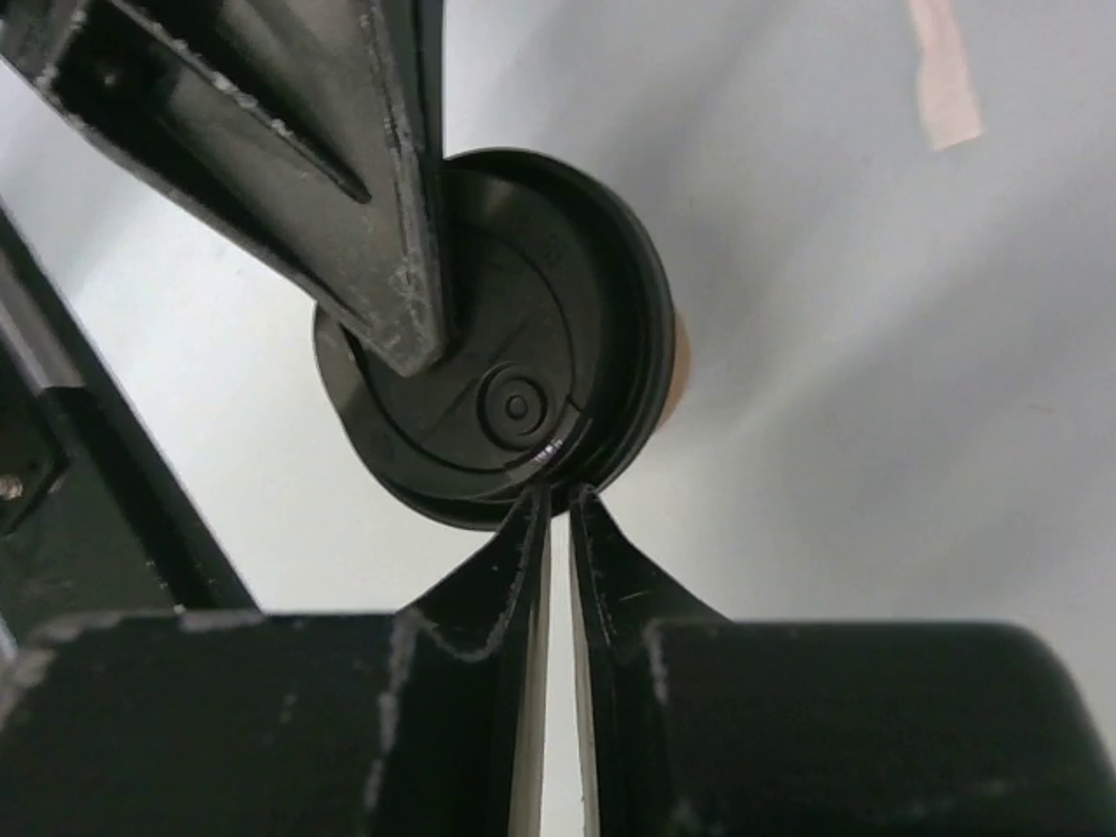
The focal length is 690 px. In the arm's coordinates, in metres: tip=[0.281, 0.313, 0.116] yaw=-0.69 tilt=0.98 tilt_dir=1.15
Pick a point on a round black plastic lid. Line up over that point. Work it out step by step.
Round black plastic lid: pixel (548, 387)
Where the gripper would land: (667, 481)
Gap right in the picture ≈ -0.001 m
Gap up in the picture ≈ 0.024 m
Picture right, in the arm's axes = (cos(yaw), sin(yaw)) = (cos(-0.69), sin(-0.69)) = (0.771, -0.637)
Picture up, in the arm's axes = (-sin(yaw), cos(yaw)) = (0.637, 0.771)
Move = gap right × picture right + gap up × picture up = -0.001 × (0.771, -0.637) + 0.024 × (0.637, 0.771) = (0.015, 0.019) m
Goal = tip + move = (0.281, 0.313) + (0.015, 0.019) = (0.296, 0.332) m
Length of the move = √(0.015² + 0.019²) = 0.024 m
Already lined up (within 0.02 m)? 0.024 ≥ 0.02, so no
